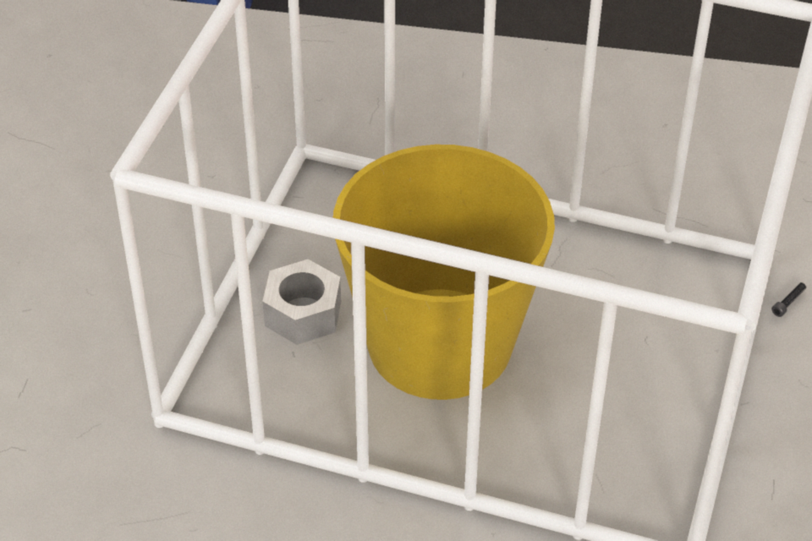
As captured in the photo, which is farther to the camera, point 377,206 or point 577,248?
point 577,248

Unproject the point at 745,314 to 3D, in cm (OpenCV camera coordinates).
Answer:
(11.4, 1.5, 56.4)

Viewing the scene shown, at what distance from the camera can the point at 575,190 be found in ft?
2.585

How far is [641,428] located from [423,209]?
0.441ft

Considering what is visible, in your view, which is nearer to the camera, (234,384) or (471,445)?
(471,445)

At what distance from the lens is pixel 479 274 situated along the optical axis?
58.6cm

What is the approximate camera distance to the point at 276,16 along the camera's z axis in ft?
2.981

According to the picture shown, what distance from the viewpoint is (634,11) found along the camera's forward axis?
2372 millimetres

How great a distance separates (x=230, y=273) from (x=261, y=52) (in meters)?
0.167

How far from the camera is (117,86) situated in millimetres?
869

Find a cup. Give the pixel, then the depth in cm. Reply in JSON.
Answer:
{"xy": [455, 215], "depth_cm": 74.2}

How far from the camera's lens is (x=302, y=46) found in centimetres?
89.2

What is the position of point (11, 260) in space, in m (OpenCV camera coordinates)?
(-0.184, -0.005, 0.784)

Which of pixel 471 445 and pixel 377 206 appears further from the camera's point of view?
pixel 377 206

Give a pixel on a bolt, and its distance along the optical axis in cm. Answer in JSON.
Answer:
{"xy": [787, 300], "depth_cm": 76.3}

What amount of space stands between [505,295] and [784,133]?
12.6cm

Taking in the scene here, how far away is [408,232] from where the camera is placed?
2.444 feet

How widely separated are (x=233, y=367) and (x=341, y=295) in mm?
63

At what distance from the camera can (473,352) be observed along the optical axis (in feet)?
2.027
